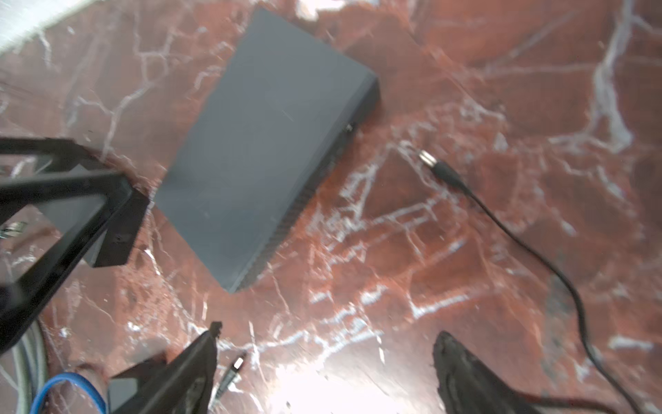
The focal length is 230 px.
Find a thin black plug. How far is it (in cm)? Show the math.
Position in the image: (444, 173)
Endpoints: (421, 151), (468, 194)
Span in pixels = sqrt((468 - 421)**2 + (194 - 151)**2) = 64 px
True span ~ 3.6 cm
Depth = focal length * true span / span in pixels = 230 * 3.6 / 64 = 12.9 cm
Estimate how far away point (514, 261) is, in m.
0.13
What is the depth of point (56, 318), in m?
0.26
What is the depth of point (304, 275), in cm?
16.6
